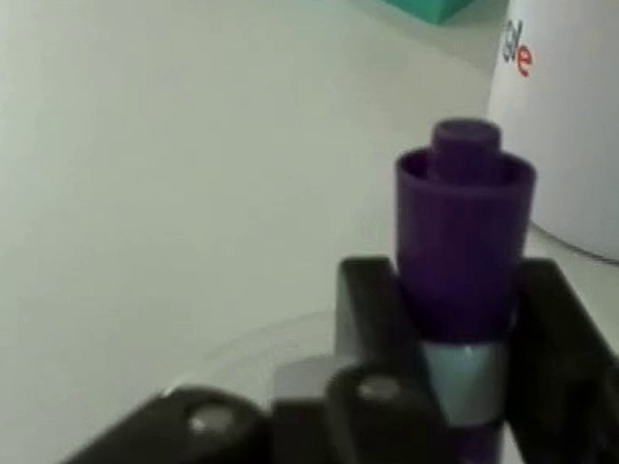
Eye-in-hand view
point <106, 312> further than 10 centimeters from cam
Yep.
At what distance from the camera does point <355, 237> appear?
34.0 centimeters.
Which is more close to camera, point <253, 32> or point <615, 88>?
Point <615, 88>.
